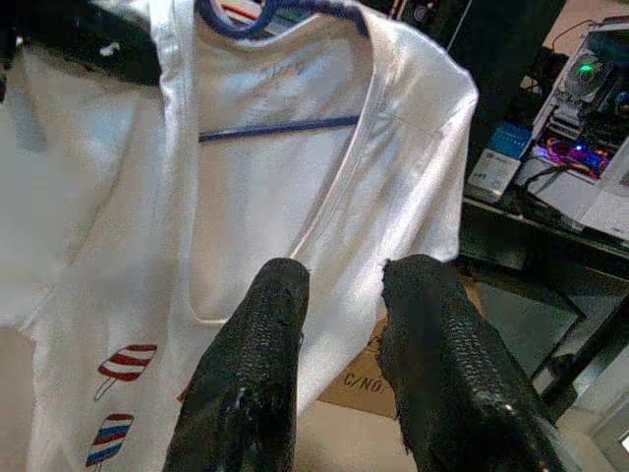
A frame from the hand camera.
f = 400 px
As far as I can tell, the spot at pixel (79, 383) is 32.5 centimeters from the camera.
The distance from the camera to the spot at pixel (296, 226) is 31.1 centimeters.
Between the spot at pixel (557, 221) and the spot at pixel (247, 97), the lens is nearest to the spot at pixel (247, 97).
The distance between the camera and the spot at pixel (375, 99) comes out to 28.0 centimeters.
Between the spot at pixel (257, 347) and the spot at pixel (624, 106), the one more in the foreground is the spot at pixel (257, 347).
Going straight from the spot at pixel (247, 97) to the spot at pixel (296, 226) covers 10.3 centimeters.
